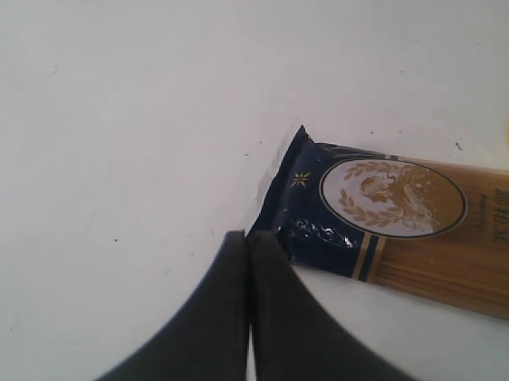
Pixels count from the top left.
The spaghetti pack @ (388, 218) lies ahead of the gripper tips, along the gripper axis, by ten centimetres.
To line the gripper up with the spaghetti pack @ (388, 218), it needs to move seven centimetres to the right.
